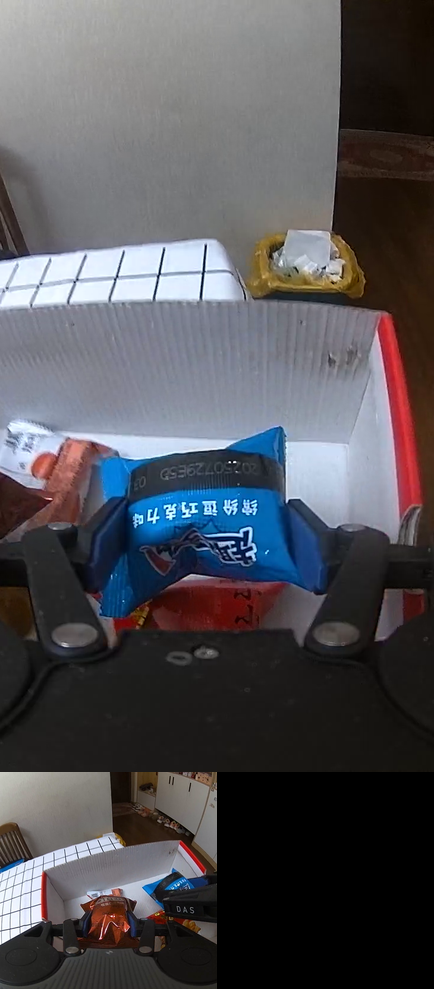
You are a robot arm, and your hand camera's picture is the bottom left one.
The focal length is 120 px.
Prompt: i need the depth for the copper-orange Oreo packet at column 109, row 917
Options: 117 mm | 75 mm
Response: 117 mm

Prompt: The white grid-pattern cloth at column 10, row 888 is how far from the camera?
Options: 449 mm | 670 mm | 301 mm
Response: 301 mm

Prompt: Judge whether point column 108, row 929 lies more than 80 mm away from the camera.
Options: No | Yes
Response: Yes

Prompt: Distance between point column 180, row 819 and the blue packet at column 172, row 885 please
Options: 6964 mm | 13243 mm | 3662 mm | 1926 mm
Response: 1926 mm

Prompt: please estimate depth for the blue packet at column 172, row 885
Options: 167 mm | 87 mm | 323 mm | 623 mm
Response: 167 mm

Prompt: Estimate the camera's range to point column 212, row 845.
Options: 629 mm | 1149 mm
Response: 1149 mm

